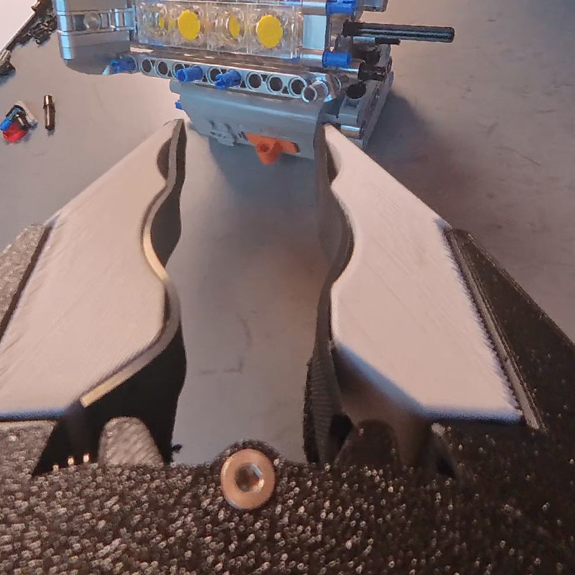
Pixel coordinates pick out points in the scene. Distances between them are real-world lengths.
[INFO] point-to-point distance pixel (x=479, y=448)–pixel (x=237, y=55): 5.2 inches
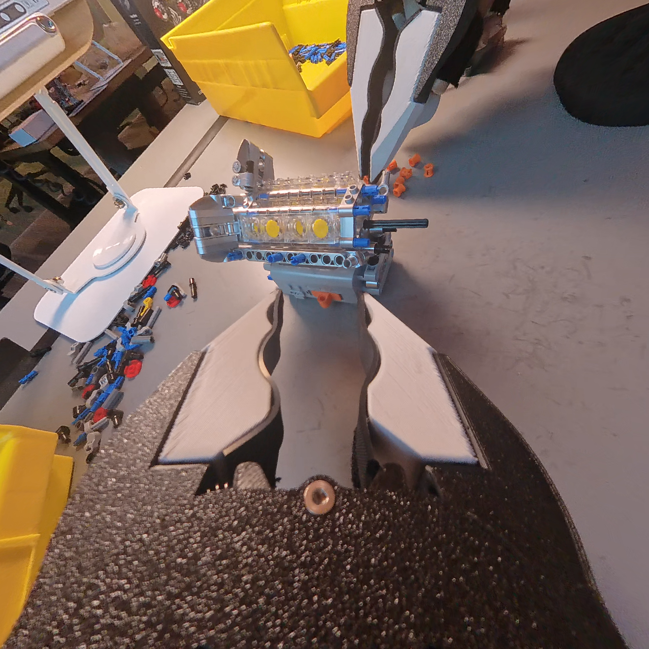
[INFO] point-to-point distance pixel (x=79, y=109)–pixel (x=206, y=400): 74.0 inches
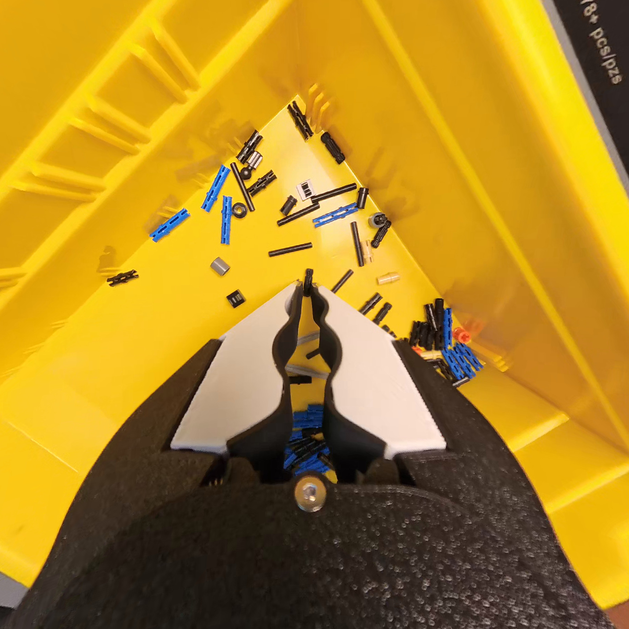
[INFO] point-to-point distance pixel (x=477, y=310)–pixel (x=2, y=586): 16.6 inches
